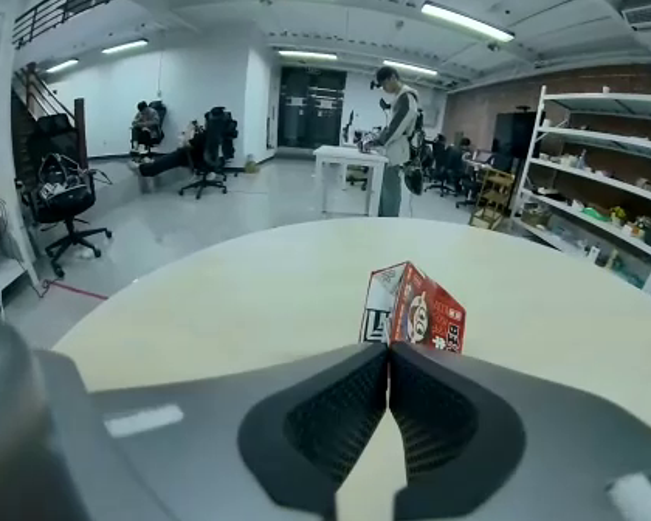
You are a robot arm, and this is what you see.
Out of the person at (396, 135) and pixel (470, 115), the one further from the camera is pixel (470, 115).
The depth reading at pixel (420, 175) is 2.02 m.
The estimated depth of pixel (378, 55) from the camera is 3.72 m.
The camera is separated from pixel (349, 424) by 0.08 m.
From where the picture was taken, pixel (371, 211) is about 1.95 m away.
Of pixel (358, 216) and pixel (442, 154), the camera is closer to pixel (358, 216).
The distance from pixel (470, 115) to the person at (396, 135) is 4.33 m.
